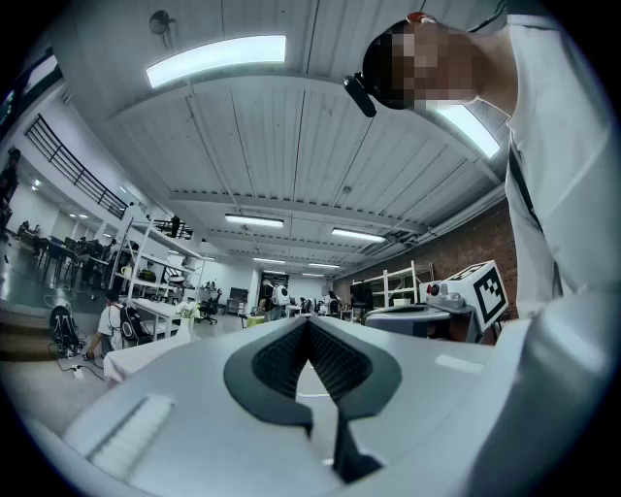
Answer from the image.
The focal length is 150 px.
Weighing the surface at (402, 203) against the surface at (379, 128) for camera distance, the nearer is the surface at (379, 128).
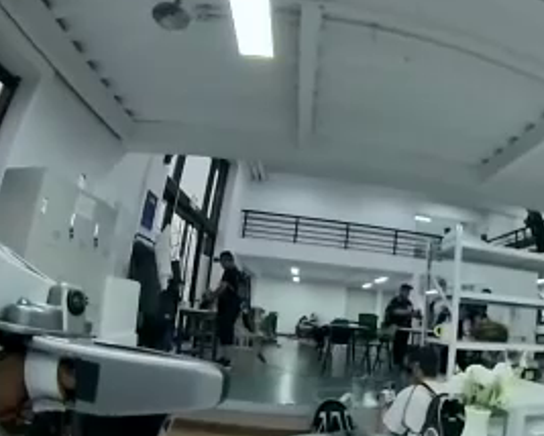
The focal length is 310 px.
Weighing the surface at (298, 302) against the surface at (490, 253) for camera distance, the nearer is the surface at (490, 253).
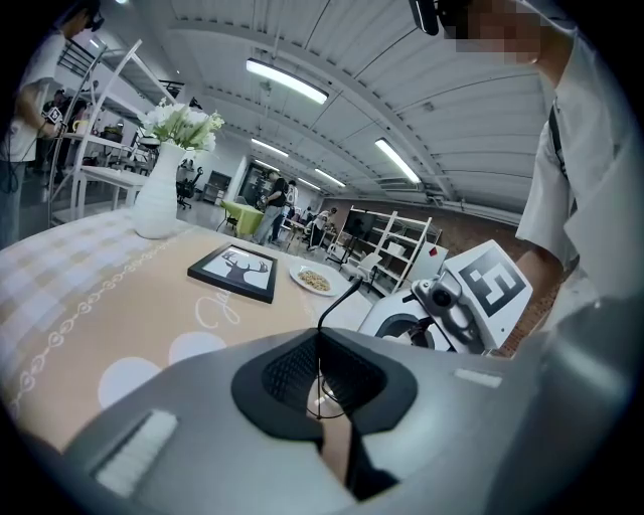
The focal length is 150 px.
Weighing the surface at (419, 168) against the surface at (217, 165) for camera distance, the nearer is the surface at (419, 168).
